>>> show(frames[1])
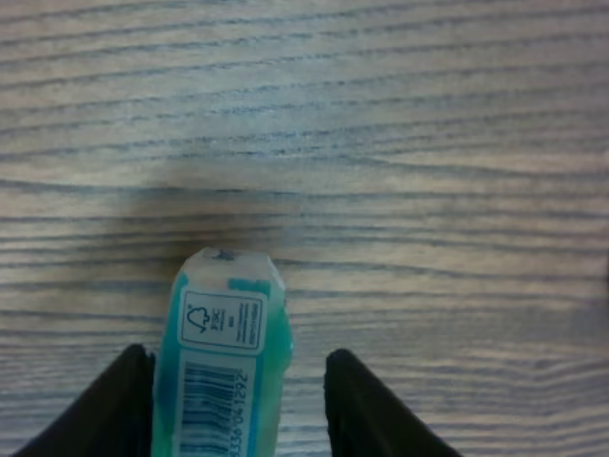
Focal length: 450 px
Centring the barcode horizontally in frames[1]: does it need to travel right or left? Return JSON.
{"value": "right"}
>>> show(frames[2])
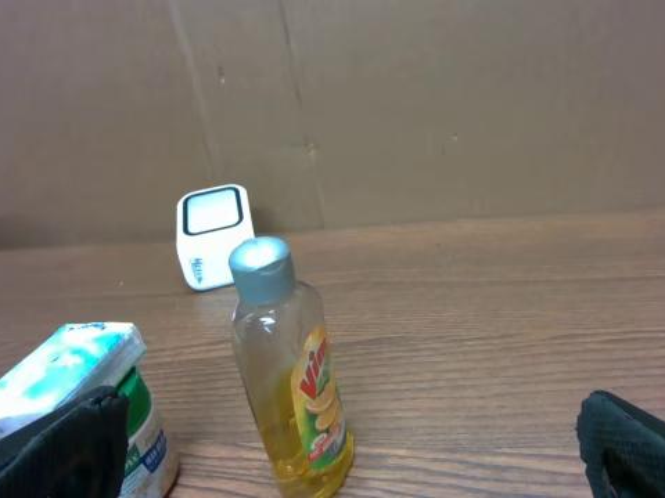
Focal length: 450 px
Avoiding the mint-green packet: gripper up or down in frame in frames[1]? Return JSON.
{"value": "down"}
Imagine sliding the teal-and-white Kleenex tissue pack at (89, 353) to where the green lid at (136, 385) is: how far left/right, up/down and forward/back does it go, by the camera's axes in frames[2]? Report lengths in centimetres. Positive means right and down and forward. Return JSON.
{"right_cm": 2, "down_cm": 2, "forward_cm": 2}
